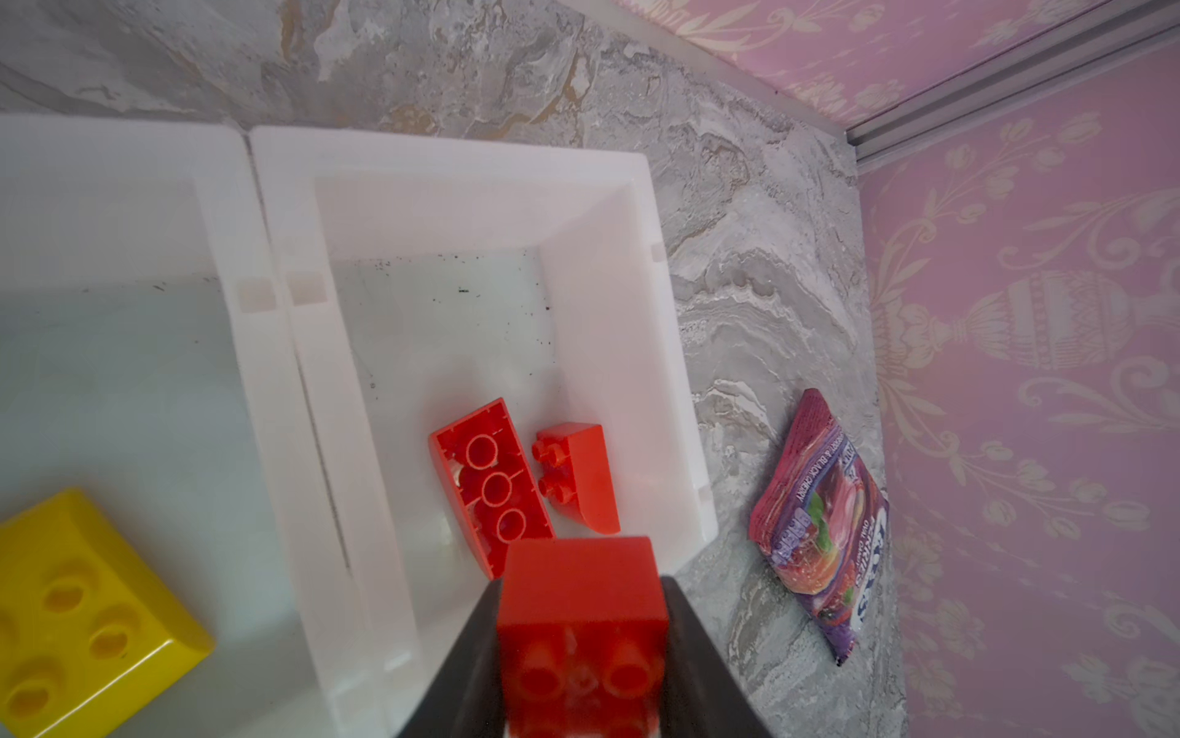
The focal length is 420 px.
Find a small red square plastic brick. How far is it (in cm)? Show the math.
Location: (584, 611)
Opposite edges: (498, 637), (666, 637)
Apparent span = 666 - 498 = 168 px
Actual span ≈ 3.0 cm
Distance = focal length · actual span / apparent span = 420 · 3.0 / 168 = 7.5 cm
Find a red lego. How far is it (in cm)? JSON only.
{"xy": [571, 444], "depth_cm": 18.2}
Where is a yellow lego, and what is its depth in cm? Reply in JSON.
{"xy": [100, 639], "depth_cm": 11.1}
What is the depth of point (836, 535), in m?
0.290
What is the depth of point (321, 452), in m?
0.094
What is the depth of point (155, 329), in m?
0.136
